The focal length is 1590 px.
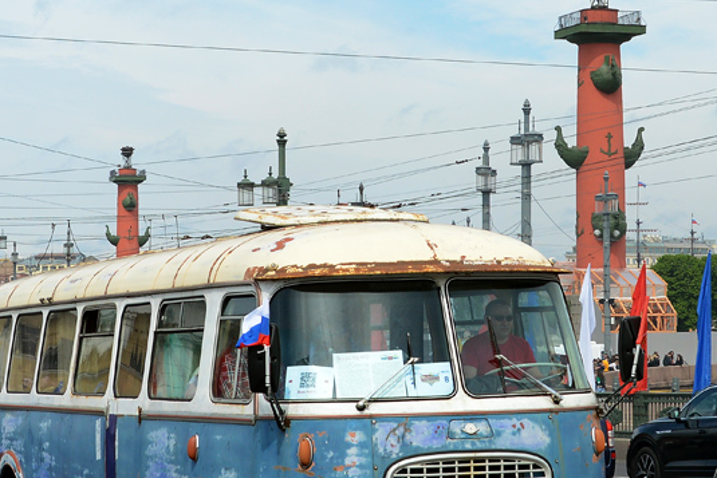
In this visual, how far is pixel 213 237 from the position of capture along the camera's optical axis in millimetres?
10593

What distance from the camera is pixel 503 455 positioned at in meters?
8.70

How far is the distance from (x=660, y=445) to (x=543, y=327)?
499 inches

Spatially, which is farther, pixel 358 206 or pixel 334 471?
pixel 358 206

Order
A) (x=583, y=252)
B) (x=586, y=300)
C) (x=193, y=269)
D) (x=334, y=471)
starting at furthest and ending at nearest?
(x=583, y=252) → (x=586, y=300) → (x=193, y=269) → (x=334, y=471)

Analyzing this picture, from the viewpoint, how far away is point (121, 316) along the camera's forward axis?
1107cm

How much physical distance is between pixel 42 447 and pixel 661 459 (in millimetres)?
11201

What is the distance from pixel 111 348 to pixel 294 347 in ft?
9.10

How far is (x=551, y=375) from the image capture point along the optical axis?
358 inches

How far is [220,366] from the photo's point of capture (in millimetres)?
9394

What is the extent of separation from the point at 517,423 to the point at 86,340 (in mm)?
4093

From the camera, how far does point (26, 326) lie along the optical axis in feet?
43.3

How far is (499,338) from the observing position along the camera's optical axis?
907cm

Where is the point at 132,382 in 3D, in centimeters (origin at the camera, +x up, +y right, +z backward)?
(-97, -152, -1068)

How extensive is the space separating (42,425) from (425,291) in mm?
4584

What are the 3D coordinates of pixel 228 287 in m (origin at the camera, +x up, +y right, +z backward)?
(-0.29, -0.77, -9.38)

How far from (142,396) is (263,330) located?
7.40 feet

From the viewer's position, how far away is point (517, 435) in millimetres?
8768

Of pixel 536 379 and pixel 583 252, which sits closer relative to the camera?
pixel 536 379

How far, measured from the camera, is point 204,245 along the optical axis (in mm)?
10256

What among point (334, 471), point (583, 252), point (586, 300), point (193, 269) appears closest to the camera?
point (334, 471)

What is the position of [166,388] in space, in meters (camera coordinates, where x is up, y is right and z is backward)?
(-0.96, -1.22, -10.10)
